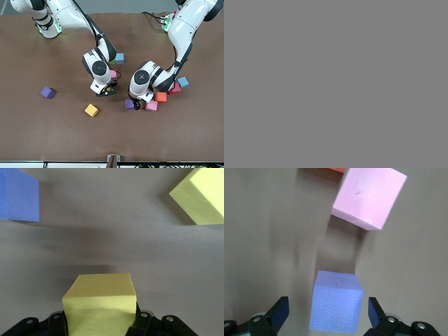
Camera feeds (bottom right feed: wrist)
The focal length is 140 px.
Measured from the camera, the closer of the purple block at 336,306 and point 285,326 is the purple block at 336,306.
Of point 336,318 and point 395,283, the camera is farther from point 395,283.
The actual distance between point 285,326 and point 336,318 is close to 11.8 cm.
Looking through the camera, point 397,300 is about 23.4 cm away.
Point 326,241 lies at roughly 21.0 cm from the camera.
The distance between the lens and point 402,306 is 23.6 cm.
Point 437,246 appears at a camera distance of 22.1 cm.
